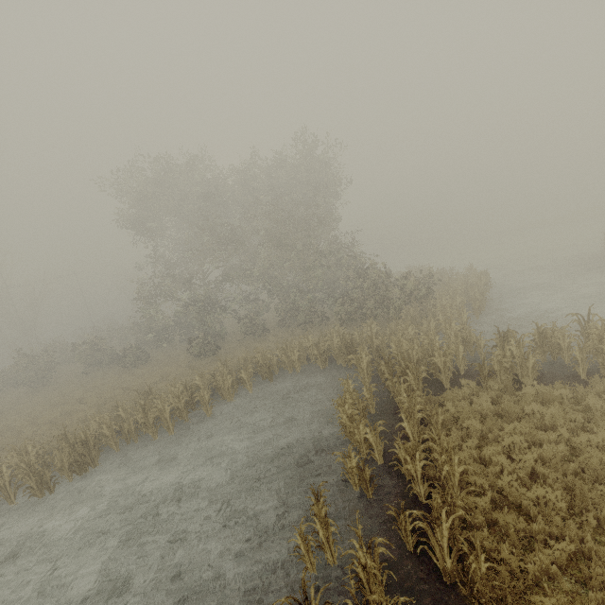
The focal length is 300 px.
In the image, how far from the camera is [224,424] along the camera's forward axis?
14055 mm

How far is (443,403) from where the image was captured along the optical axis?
11461mm

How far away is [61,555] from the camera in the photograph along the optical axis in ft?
29.6

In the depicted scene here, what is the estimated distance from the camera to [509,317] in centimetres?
1828

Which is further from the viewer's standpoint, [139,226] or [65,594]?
[139,226]

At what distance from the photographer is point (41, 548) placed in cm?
945

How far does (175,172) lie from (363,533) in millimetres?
26615

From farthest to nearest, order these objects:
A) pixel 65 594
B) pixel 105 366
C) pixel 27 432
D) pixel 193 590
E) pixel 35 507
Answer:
pixel 105 366
pixel 27 432
pixel 35 507
pixel 65 594
pixel 193 590

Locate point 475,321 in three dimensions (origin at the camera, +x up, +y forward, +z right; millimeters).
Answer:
(-1206, 18828, 10797)

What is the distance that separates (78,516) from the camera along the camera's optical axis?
10445 millimetres

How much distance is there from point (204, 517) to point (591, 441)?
10841 mm

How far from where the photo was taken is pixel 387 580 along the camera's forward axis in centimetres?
618

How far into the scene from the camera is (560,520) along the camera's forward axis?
5992 millimetres

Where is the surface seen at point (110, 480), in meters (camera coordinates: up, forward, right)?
(-7.07, 12.01, -7.64)

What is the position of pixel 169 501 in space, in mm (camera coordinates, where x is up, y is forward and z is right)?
(-6635, 10086, -4428)

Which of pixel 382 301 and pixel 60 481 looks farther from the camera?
pixel 382 301

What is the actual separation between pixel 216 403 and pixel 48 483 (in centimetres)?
720

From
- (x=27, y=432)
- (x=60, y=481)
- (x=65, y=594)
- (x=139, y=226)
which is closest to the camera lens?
(x=65, y=594)

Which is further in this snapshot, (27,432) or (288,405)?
(27,432)

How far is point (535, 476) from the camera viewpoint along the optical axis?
24.8 feet

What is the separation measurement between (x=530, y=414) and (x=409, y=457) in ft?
15.6
